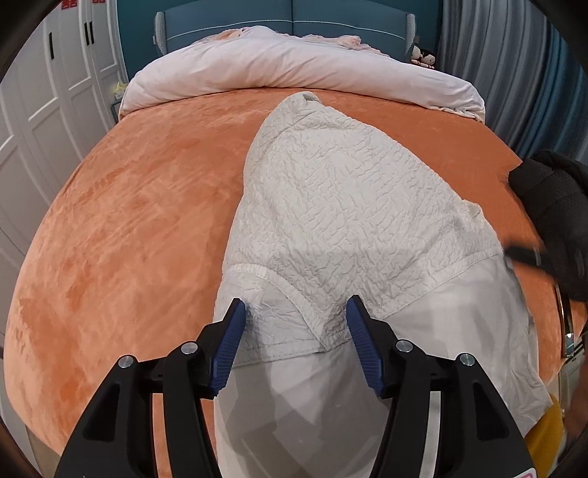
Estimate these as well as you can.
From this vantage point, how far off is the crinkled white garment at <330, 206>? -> 14.4 centimeters
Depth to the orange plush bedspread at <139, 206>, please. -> 31.5 centimeters
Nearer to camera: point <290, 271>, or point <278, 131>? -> point <290, 271>
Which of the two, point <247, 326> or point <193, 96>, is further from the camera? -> point <193, 96>
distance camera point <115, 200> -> 32.2 centimeters
